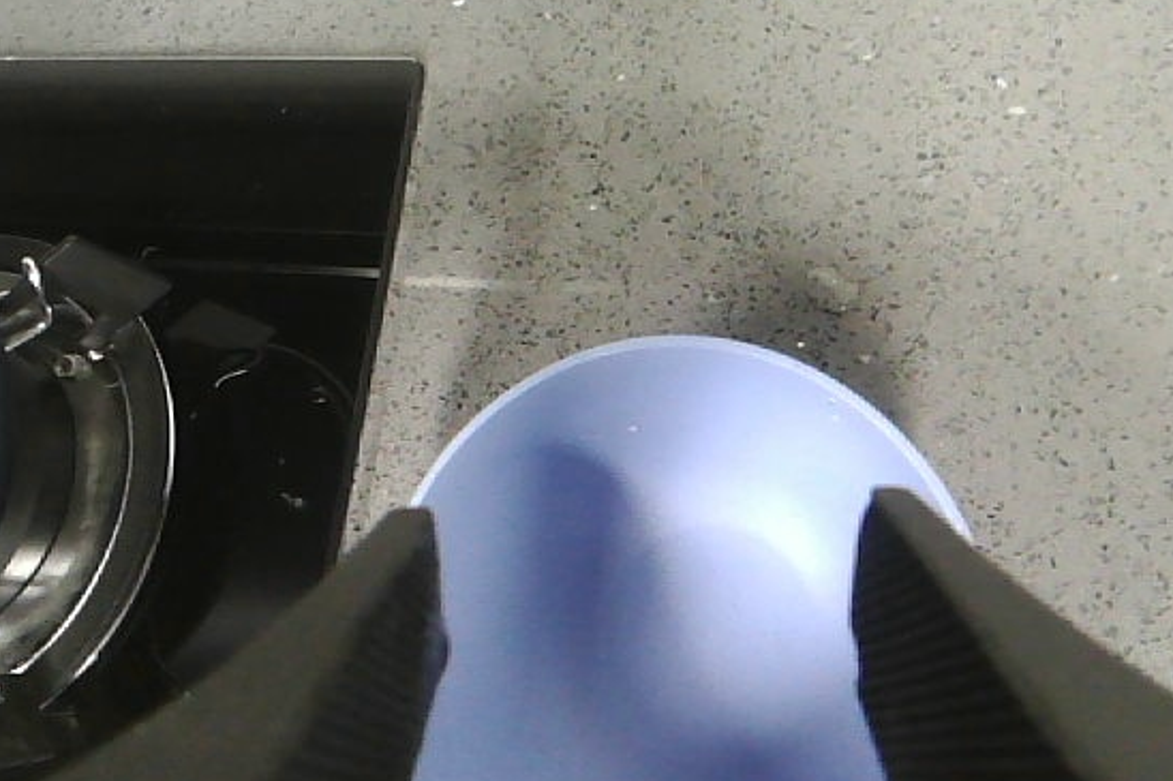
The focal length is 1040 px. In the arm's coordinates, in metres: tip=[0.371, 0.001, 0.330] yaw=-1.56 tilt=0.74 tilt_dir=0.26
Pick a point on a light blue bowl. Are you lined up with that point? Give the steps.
Light blue bowl: at (651, 506)
Going straight down, the gripper lands at: (813, 631)
Gap right in the picture ≈ -0.045 m
Gap up in the picture ≈ 0.036 m
Picture right, in the arm's axes = (cos(yaw), sin(yaw)) = (cos(-1.56), sin(-1.56)) = (0.011, -1.000)
Picture up, in the arm's axes = (-sin(yaw), cos(yaw)) = (1.000, 0.011)
Move = gap right × picture right + gap up × picture up = -0.045 × (0.011, -1.000) + 0.036 × (1.000, 0.011) = (0.036, 0.045) m
New position = tip + move = (0.371, 0.001) + (0.036, 0.045) = (0.407, 0.046) m
Distance to move = √(0.036² + 0.045²) = 0.058 m
Lined up (within 0.02 m)? 0.058 ≥ 0.02, so no
